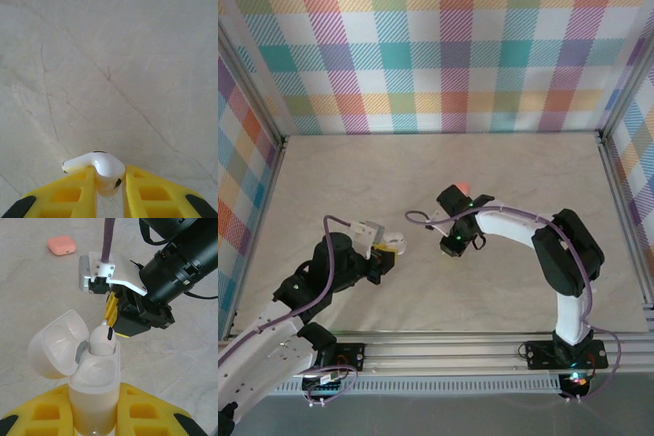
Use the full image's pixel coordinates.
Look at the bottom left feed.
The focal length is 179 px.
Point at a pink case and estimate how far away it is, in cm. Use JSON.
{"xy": [61, 245], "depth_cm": 37.9}
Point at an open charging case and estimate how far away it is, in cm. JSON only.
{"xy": [94, 372], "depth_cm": 7.2}
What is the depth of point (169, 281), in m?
0.199
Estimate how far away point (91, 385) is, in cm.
6.6
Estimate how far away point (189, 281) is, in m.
0.195
